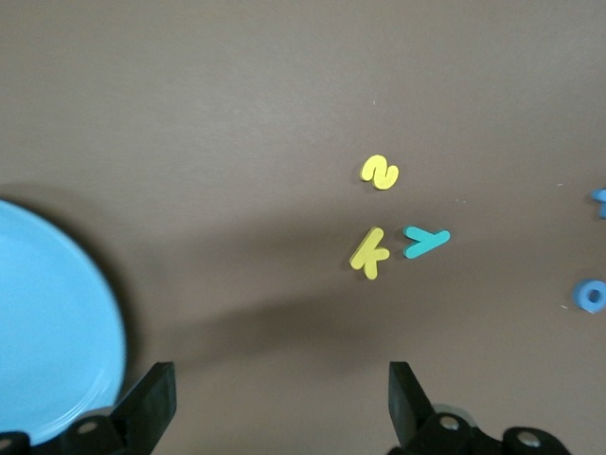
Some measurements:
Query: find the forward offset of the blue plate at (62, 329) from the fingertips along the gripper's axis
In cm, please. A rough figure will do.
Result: 8
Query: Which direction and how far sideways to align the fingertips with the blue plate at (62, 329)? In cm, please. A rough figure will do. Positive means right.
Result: -16
